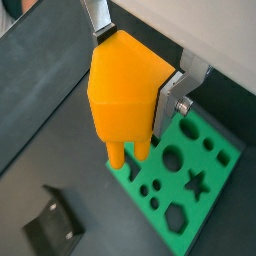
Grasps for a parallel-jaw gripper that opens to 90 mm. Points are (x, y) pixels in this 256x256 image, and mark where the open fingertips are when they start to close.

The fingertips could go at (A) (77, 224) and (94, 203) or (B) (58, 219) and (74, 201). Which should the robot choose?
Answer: B

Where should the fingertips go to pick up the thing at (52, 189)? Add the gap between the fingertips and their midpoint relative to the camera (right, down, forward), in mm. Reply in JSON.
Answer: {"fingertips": [[58, 216], [72, 201]], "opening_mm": 44, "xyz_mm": [-153, 157, 400]}

